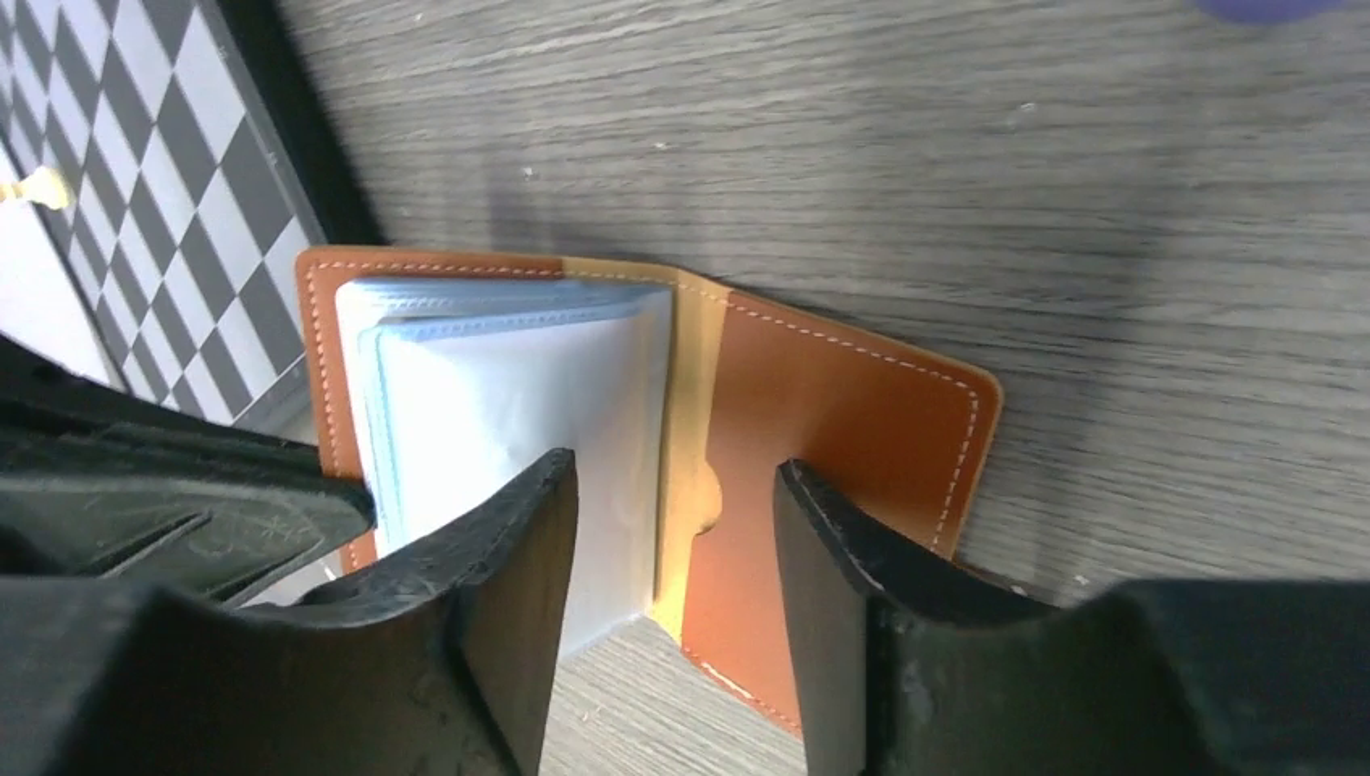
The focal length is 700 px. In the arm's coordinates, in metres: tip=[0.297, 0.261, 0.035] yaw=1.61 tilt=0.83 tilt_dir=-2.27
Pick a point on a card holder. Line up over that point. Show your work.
Card holder: at (792, 387)
Going straight down, the gripper lands at: (731, 438)
Offset right in the image ≈ 0.016 m
Offset up in the image ≈ 0.016 m
Image right, in the arm's axes = (cos(yaw), sin(yaw)) = (cos(1.61), sin(1.61)) = (-0.039, 0.999)
Image up, in the arm's axes = (-sin(yaw), cos(yaw)) = (-0.999, -0.039)
Move = offset right × image right + offset up × image up = 0.016 × (-0.039, 0.999) + 0.016 × (-0.999, -0.039) = (-0.017, 0.015) m
New position = tip + move = (0.297, 0.261) + (-0.017, 0.015) = (0.280, 0.276) m
Distance to move = √((-0.017)² + 0.015²) = 0.023 m
Lined up to begin with (within 0.02 m)? 0.023 ≥ 0.02, so no
